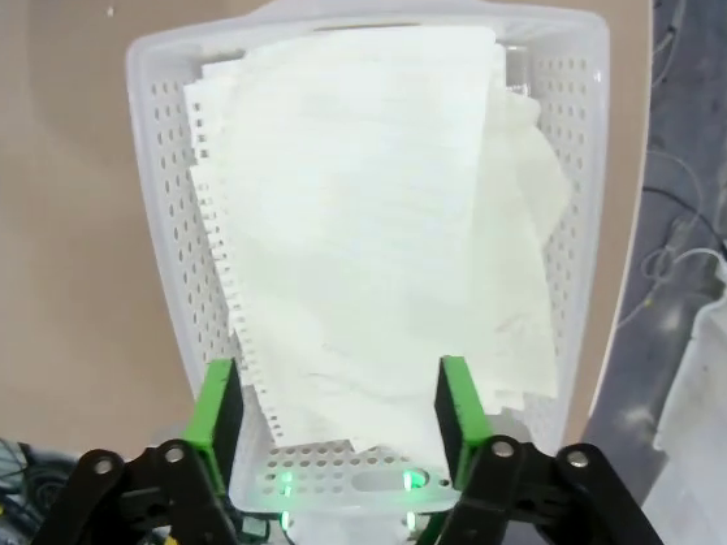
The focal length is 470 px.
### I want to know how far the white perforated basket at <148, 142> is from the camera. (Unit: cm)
19.2 cm

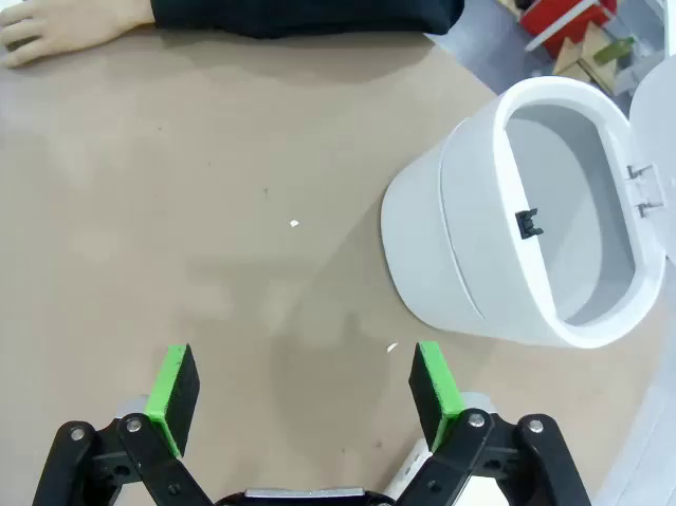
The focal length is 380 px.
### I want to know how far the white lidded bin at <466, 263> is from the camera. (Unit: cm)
17.9 cm

